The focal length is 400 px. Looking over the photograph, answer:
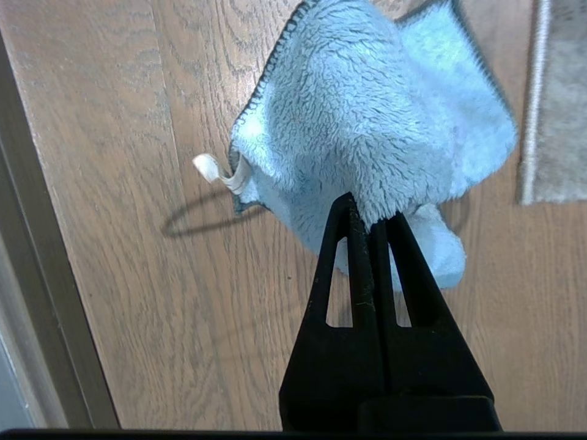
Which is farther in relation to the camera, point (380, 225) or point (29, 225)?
point (29, 225)

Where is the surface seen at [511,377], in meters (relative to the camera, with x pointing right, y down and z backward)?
(0.223, 0.162, -0.387)

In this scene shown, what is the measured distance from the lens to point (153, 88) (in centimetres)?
32.0

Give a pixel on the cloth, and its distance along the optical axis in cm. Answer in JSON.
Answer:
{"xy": [365, 116], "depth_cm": 12.8}

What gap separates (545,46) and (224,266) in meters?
0.313

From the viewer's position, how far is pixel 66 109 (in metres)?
0.331

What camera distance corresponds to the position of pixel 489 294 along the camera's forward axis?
14.04 inches

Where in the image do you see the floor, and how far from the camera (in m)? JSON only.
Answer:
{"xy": [183, 305], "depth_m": 0.386}

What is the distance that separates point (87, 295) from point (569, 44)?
0.454 meters

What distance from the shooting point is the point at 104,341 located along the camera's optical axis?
40.7 centimetres

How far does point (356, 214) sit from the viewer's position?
0.125 meters

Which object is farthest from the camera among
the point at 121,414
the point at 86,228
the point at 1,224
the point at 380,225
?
the point at 121,414

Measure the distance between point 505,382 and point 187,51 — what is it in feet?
1.397

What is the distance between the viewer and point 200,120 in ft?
1.068

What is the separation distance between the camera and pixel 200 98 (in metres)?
0.320

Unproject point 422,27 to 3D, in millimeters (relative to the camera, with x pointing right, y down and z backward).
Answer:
(51, -76, -154)

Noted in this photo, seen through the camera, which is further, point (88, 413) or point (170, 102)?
point (88, 413)

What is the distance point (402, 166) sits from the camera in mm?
125

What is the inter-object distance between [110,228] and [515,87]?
13.92 inches
